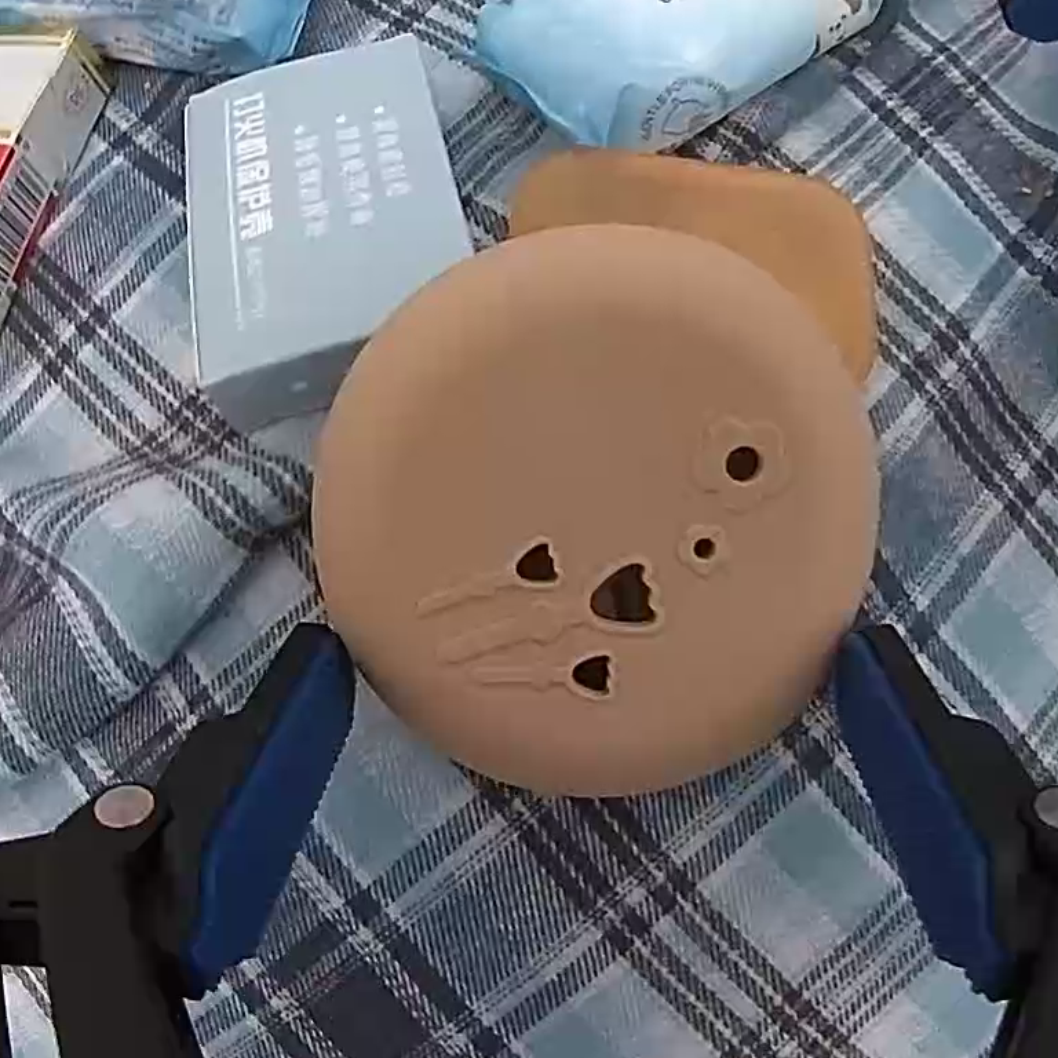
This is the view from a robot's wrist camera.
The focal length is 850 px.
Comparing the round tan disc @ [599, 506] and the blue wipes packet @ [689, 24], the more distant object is the blue wipes packet.
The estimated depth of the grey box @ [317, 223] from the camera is 12.8 cm.
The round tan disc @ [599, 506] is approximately 7.5 cm in width.
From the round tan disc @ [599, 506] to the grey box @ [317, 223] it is 6.5 cm.
